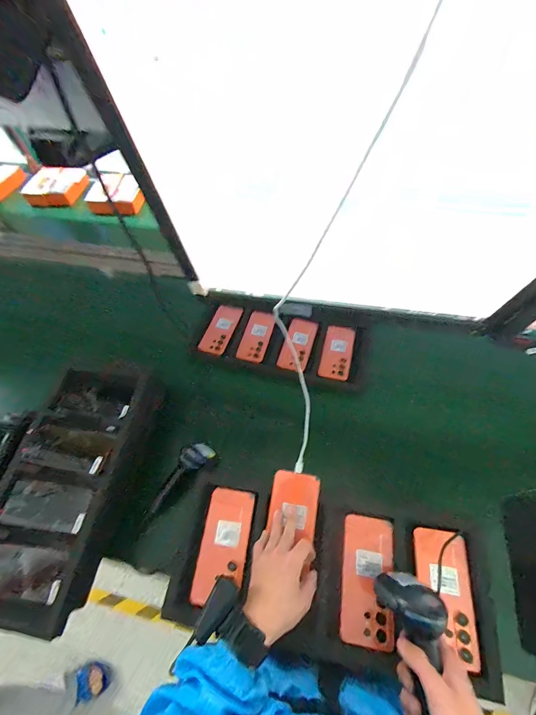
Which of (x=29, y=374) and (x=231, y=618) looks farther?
(x=29, y=374)

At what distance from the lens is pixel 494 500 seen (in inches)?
26.68

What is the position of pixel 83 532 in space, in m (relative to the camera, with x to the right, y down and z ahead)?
(-0.361, 0.344, 0.609)

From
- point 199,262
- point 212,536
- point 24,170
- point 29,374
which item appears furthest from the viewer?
point 24,170

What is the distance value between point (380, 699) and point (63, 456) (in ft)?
2.30

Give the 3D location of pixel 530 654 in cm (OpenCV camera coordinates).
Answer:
(46.0, 52.0, 54.4)

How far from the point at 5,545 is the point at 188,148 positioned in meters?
0.76

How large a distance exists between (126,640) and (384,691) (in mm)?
1237

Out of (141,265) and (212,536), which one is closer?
(212,536)

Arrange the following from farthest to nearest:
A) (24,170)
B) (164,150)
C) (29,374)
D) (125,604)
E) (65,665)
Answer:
(24,170) → (125,604) → (65,665) → (29,374) → (164,150)

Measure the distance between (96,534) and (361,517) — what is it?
0.53 metres

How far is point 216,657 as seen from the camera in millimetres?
359

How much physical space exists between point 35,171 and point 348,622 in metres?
1.83

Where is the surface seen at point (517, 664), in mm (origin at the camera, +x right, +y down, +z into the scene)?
(436, 536, 542)

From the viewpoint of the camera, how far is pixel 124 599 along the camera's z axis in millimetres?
1259

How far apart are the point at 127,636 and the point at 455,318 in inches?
63.43

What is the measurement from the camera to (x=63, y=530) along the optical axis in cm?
61.6

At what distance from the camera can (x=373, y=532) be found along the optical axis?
532 mm

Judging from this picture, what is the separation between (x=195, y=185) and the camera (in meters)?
0.30

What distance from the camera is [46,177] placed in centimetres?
126.5

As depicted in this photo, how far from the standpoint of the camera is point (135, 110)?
221 mm

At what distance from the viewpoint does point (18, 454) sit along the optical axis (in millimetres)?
696

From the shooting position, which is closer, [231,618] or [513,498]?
[231,618]
